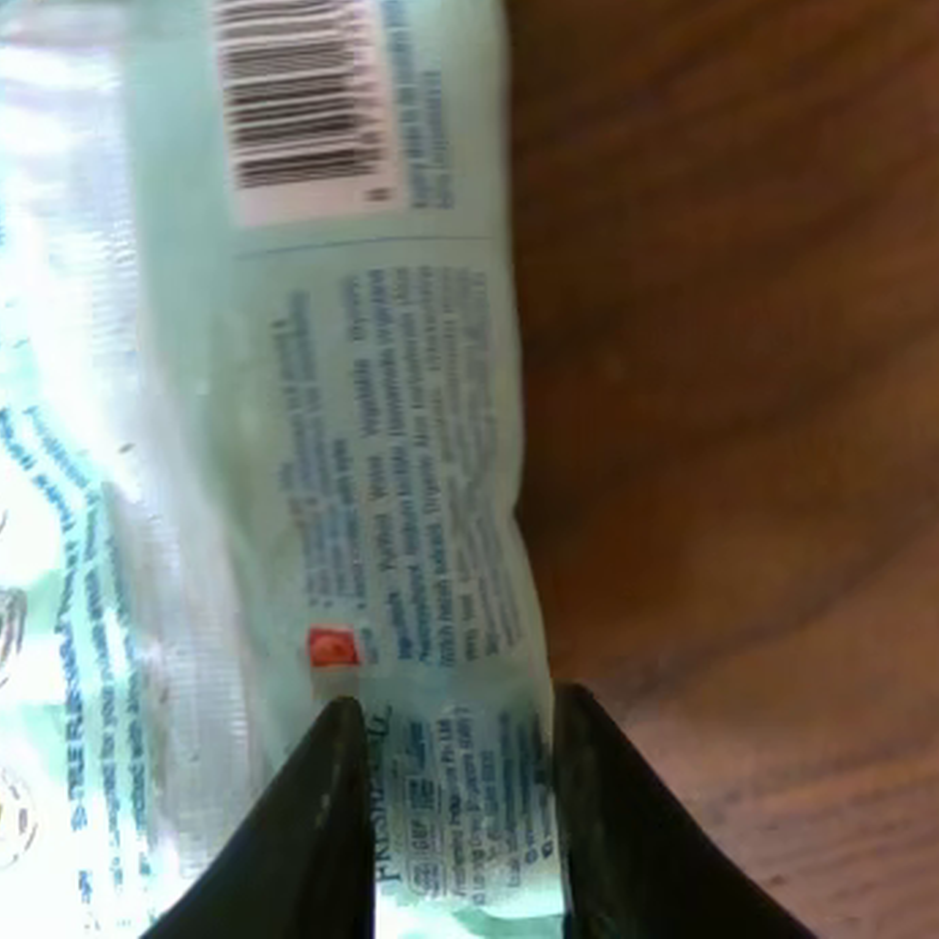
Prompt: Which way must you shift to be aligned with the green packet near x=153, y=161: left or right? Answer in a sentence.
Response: In this image, the green packet near x=153, y=161 sits on the gripper's left.

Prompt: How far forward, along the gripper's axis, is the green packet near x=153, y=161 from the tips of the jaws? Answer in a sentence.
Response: Depth-wise, along the approach, the green packet near x=153, y=161 lies in front of the fingers by 18 mm.

